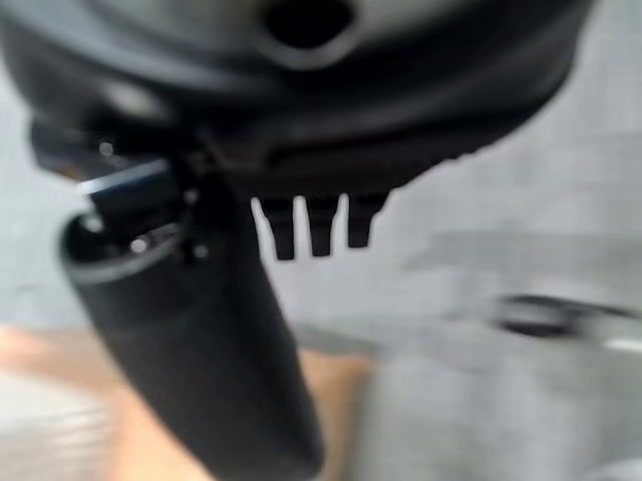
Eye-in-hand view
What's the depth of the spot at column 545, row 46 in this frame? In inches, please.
2.0 in
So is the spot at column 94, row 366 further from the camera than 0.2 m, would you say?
yes
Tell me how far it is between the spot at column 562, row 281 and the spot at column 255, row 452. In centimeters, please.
61.6 cm
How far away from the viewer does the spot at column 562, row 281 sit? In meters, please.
0.518 m
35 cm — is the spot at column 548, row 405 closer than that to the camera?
no
